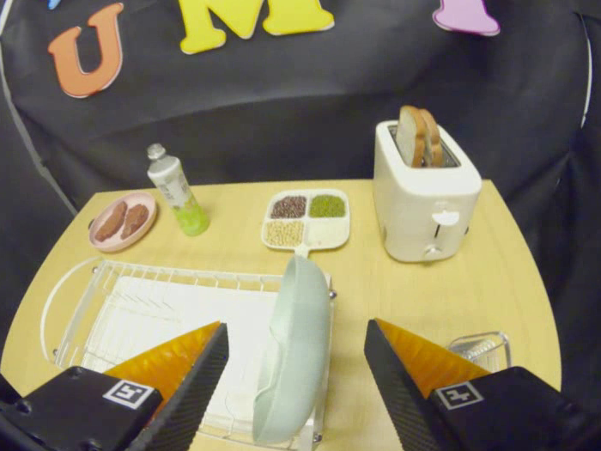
Measured from the camera, the black cloth wall at (277, 101) sits behind the wooden table at (414, 289) by 13.4 centimeters.
distance from the wooden table at (414, 289) to the black cloth wall at (277, 101) is roughly 49.0 centimeters
Looking through the camera, the point at (240, 303) is about 39.4 centimeters away.
The point at (364, 182) lies at roughly 62.5 centimeters from the camera.
